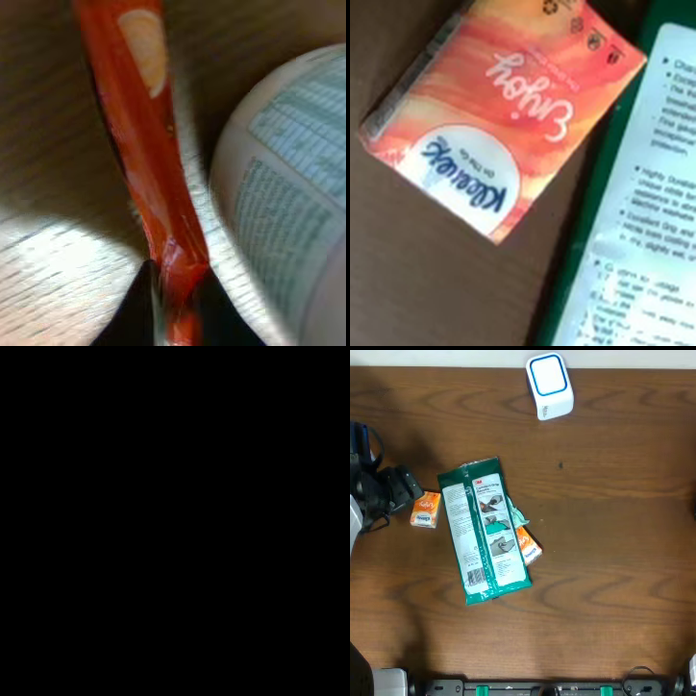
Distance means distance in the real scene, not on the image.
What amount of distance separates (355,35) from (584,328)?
12.2 cm

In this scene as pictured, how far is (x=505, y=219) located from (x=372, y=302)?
0.197 feet

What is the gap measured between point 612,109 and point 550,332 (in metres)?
0.078

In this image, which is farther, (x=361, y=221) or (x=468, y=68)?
(x=361, y=221)

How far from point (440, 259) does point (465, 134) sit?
0.058 metres

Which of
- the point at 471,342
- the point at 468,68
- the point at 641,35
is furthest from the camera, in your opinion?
the point at 471,342

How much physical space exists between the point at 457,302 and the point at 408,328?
1.9 cm

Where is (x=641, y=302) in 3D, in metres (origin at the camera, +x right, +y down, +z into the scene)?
(0.038, 0.041, 0.238)

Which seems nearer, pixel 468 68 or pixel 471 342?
pixel 468 68

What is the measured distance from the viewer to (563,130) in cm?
21.0

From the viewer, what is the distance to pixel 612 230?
0.233 metres

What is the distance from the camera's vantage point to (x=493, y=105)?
202mm

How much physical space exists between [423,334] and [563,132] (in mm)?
90

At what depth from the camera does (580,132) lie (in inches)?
8.36

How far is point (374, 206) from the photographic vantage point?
228 mm

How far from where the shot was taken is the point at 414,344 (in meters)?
0.246

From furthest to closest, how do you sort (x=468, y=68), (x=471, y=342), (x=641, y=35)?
(x=471, y=342), (x=641, y=35), (x=468, y=68)

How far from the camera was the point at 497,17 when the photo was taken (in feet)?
0.643

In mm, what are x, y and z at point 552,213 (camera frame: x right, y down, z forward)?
(10, 14, 249)

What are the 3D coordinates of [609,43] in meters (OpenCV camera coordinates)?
(0.025, -0.039, 0.208)

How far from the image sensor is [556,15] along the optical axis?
201 mm

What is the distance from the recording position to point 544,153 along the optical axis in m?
0.210
